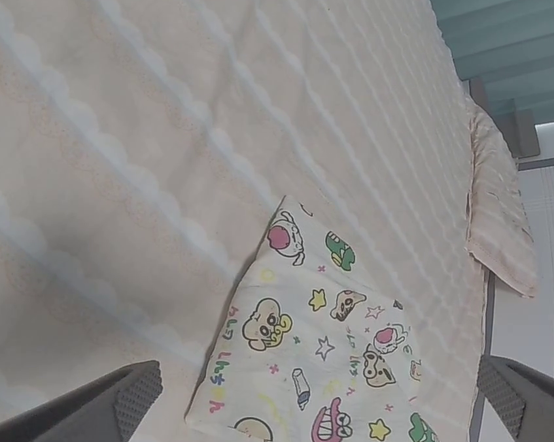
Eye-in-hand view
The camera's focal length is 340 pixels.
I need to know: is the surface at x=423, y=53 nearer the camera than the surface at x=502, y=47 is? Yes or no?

Yes

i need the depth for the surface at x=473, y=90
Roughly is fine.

Maybe 1446mm.

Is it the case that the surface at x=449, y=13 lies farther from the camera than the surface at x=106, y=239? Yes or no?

Yes

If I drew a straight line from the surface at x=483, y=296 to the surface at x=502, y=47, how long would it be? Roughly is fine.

roughly 1135mm

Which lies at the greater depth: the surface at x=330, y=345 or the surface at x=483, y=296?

The surface at x=483, y=296 is further away.

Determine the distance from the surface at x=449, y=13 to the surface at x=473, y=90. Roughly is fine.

Just about 427mm.

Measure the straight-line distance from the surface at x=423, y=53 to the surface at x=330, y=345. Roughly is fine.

815mm or so.

